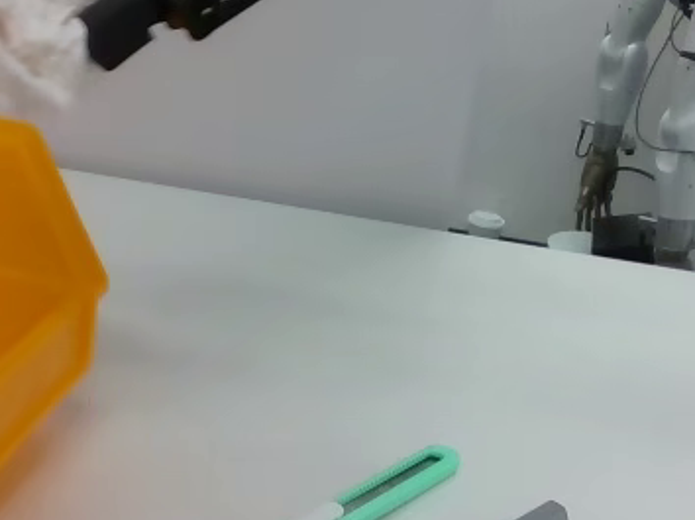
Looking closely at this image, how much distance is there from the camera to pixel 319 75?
77.6cm

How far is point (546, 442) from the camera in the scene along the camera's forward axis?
1.752ft

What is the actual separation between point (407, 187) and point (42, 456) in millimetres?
390

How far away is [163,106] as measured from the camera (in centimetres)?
78.9

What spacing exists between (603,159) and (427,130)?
1.664m

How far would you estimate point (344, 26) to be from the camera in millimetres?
764

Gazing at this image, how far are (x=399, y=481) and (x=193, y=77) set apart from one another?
0.392 m

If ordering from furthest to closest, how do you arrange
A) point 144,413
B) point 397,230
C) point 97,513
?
point 397,230
point 144,413
point 97,513

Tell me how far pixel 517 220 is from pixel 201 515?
2.455 meters

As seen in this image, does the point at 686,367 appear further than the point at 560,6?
No

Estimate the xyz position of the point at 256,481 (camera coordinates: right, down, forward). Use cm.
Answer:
(-3.6, 8.8, 47.0)

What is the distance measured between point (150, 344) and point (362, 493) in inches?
6.29

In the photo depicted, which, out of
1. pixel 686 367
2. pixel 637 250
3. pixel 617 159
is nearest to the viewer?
pixel 686 367

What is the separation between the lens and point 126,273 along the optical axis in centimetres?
64.6

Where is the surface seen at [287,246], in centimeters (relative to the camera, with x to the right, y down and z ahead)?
(-3.6, -0.8, 71.6)

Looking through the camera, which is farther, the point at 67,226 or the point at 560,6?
the point at 560,6

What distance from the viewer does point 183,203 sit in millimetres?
762

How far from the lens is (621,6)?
2254mm

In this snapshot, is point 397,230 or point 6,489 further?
point 397,230

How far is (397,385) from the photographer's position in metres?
0.565

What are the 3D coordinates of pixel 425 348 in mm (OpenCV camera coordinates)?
(39, 45, 609)

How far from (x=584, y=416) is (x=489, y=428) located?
5.3 cm

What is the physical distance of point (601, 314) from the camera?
2.244 feet
